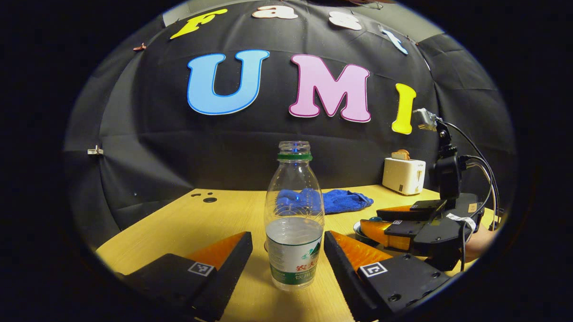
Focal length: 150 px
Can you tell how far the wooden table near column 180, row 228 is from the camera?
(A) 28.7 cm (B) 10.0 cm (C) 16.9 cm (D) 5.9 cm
(A)
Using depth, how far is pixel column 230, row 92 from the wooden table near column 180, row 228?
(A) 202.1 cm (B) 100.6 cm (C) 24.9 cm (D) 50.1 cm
(D)
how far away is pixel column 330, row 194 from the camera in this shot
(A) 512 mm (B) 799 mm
(A)
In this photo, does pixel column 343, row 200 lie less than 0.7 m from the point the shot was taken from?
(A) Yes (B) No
(A)
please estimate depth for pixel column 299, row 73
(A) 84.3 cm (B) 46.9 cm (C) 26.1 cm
(B)
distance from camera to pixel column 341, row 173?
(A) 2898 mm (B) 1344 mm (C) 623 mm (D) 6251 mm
(C)
